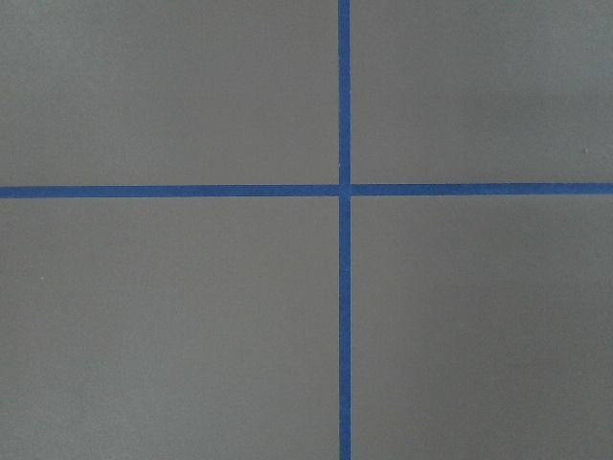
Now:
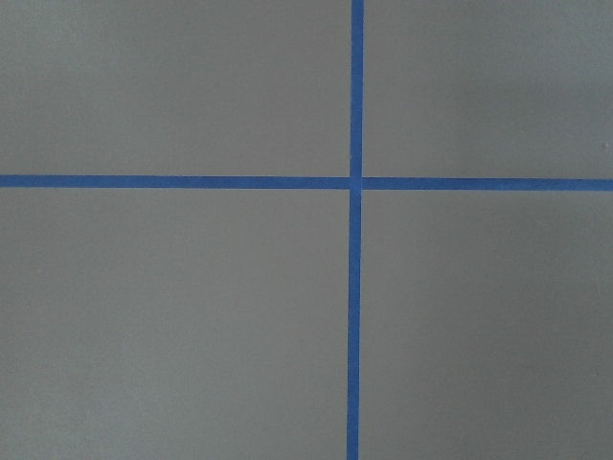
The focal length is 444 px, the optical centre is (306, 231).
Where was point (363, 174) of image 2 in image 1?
[352, 181]
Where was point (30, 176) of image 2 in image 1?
[31, 186]
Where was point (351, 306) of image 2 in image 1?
[341, 308]
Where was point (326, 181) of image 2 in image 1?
[316, 188]
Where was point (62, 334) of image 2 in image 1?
[63, 339]
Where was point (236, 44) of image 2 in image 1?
[228, 58]
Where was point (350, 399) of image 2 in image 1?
[342, 399]
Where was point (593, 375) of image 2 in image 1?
[579, 374]
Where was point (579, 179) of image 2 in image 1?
[562, 183]
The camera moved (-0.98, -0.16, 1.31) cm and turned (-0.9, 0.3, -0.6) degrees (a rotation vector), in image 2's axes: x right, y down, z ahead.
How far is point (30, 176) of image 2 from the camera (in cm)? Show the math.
Match in image 1: (31, 186)
Lens distortion: small
Without the rotation = (31, 186) rotated by (0.9, -0.3, 0.6) degrees = (28, 176)
Parallax in x = 28 - 30 = -2 px, too small to triangulate
Depth ≈ 36.7 cm
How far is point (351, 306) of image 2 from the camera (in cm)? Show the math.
Match in image 1: (341, 308)
Lens distortion: small
Without the rotation = (341, 308) rotated by (0.9, -0.3, 0.6) degrees = (338, 301)
Parallax in x = 338 - 351 = -13 px
Pixels from centre = 338 - 306 = 32 px
Depth = (focal length × move right - pixels from centre × move ahead) / parallax = (444 × (-0.98) - 32 × 1.31) / (-13) = (-435.12 - 41.92) / (-13) = -477.04 / (-13) = 36.7 cm
